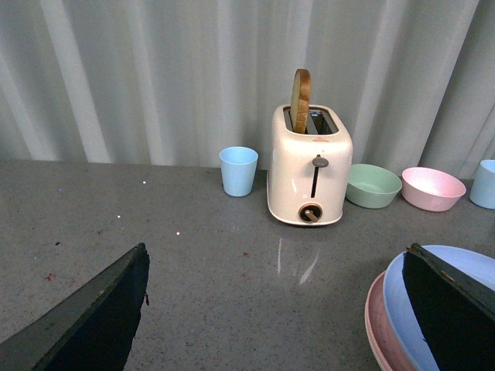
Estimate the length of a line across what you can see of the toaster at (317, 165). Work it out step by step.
Physical size ≈ 13.0 cm
Edges: (270, 162), (349, 168)
Apparent size = √((349 − 270)² + (168 − 162)²) = 79 px
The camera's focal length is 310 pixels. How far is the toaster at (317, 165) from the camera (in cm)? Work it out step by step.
Distance from the camera = focal length × physical size ÷ apparent size = 310 × 13.0 ÷ 79 = 51.0 cm
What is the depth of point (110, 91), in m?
0.67
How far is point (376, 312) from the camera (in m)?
0.39
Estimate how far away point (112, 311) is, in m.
0.08
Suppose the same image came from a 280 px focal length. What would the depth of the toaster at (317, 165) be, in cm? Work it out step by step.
Distance from the camera = focal length × physical size ÷ apparent size = 280 × 13.0 ÷ 79 = 46.1 cm
